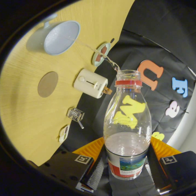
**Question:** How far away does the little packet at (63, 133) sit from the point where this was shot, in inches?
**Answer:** 22.8

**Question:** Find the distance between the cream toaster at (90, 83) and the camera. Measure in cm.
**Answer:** 44.9

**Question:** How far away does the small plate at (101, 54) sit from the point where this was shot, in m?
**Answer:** 0.529

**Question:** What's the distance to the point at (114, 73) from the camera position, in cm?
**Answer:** 77.3

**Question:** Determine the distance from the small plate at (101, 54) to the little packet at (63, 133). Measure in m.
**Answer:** 0.670

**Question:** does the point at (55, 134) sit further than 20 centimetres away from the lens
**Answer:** yes

